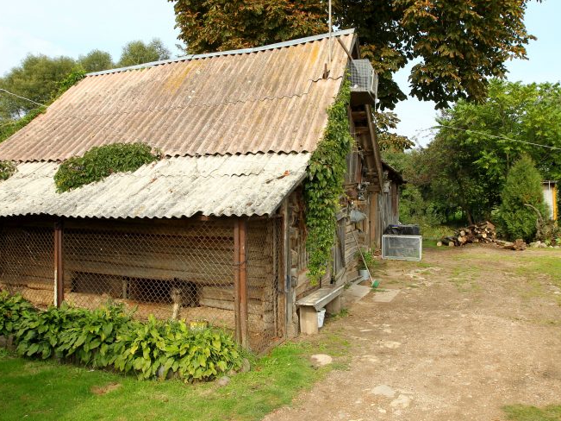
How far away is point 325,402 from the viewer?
18.7ft

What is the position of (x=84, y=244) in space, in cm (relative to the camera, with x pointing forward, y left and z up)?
(907, 392, -68)

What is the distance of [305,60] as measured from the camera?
1035cm

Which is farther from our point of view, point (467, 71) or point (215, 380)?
point (467, 71)

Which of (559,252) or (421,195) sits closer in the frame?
(559,252)

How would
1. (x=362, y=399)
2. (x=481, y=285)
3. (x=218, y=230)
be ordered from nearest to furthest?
(x=362, y=399), (x=218, y=230), (x=481, y=285)

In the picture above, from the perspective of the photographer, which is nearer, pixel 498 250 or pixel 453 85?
pixel 453 85

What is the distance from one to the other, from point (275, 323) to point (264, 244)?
1.41 metres

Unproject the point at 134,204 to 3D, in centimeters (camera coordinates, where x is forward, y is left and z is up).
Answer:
(741, 239, 11)

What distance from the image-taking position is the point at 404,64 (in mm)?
16339

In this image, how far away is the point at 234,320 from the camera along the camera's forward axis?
721cm

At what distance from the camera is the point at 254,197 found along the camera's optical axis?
6662 millimetres

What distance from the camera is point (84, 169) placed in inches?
356

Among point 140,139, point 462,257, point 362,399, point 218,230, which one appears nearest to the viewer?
point 362,399

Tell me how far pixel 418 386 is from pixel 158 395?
3.44m

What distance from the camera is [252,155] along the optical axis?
27.5 feet

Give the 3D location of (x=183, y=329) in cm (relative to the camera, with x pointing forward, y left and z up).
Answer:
(650, 139, -171)

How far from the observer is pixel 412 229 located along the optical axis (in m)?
17.8

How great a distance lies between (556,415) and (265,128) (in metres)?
6.54

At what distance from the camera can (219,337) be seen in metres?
6.51

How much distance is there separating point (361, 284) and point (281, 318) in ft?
17.6

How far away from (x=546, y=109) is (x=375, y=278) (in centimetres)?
1588

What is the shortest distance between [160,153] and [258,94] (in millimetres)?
2574
